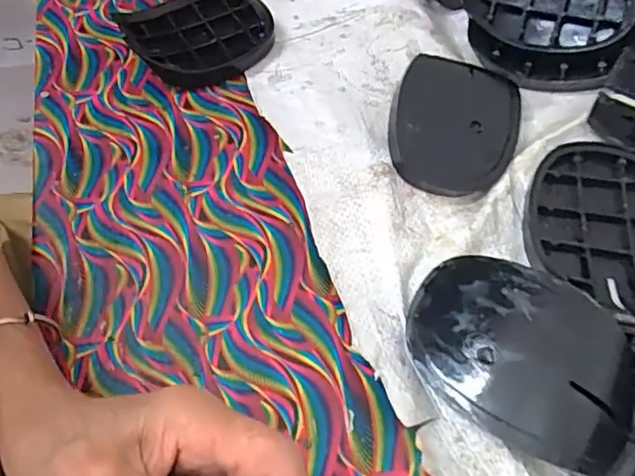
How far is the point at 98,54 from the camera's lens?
0.438 m

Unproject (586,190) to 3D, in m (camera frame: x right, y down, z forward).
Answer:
(0.177, -0.035, 0.401)

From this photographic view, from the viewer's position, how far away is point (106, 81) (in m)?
0.432

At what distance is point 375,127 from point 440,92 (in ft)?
0.167

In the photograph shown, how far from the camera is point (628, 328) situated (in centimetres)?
34.3

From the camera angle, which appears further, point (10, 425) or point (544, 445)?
point (544, 445)

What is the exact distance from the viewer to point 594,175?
1.316 feet

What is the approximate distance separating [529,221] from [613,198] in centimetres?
5.7

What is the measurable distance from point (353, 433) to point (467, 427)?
0.204 ft

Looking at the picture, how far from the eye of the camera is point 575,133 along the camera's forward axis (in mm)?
406

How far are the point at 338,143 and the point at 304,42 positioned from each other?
0.360 feet

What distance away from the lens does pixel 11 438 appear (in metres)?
0.220

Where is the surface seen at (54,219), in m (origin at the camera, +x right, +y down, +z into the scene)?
(-0.186, -0.013, 0.370)

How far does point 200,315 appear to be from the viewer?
1.152 ft

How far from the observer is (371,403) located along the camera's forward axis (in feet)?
1.123

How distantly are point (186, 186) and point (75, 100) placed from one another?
0.416 feet

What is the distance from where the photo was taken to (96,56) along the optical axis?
439 mm

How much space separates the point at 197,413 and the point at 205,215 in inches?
7.27

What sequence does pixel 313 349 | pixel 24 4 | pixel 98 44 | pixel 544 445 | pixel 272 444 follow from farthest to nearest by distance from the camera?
pixel 24 4 > pixel 98 44 > pixel 313 349 > pixel 544 445 > pixel 272 444

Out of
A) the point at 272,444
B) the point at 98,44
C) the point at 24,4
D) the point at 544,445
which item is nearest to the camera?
the point at 272,444

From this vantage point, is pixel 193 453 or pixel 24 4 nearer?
pixel 193 453

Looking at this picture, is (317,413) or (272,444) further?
(317,413)

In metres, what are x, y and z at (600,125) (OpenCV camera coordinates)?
(0.193, -0.081, 0.410)
